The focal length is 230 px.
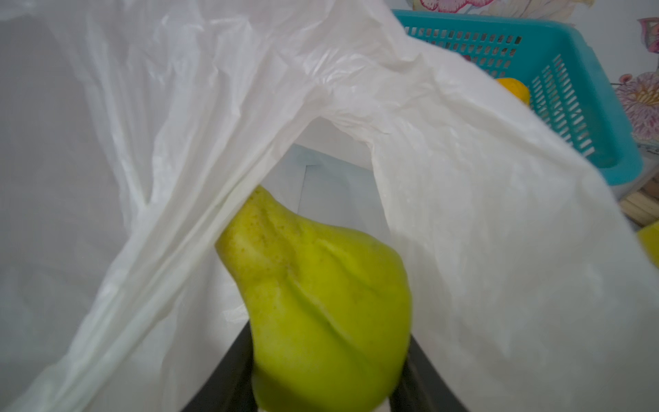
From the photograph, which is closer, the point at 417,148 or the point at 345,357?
the point at 345,357

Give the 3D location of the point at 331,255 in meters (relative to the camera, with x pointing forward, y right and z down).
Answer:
(0.075, 0.004, 0.018)

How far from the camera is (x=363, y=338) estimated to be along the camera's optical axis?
0.211ft

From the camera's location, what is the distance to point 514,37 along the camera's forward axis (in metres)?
0.314

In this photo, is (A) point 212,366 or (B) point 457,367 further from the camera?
(A) point 212,366

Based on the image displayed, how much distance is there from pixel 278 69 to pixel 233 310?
0.215m

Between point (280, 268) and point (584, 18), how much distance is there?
0.482 m

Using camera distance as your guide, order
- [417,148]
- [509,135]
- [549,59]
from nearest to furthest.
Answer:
[509,135] → [417,148] → [549,59]

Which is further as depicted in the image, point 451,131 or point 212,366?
point 212,366

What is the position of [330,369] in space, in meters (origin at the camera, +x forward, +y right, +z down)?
(0.062, 0.003, 0.044)

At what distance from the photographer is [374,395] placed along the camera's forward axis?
63 mm

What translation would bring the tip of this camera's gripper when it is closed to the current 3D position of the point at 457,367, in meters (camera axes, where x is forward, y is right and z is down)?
(0.018, 0.068, 0.028)

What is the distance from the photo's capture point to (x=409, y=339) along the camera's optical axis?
74 millimetres

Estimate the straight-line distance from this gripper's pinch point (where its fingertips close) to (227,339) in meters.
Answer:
0.164

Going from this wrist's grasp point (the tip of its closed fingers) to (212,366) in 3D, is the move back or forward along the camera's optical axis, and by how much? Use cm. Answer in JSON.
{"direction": "forward", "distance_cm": 10.9}

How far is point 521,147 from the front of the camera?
0.275 feet

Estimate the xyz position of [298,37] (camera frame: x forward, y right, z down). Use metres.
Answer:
(0.090, -0.009, -0.058)

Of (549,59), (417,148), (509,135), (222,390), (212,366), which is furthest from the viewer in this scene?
(549,59)

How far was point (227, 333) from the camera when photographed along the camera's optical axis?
8.48 inches

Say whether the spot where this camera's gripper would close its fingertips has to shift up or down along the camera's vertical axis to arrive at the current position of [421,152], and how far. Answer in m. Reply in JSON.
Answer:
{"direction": "up", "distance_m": 0.070}

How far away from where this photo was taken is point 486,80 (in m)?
0.087

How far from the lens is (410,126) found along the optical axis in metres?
0.111

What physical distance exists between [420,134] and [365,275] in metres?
0.071

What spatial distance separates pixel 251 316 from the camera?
71mm

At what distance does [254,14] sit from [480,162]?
101 mm

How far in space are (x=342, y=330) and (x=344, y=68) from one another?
9.7 cm

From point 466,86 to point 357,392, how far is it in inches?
4.10
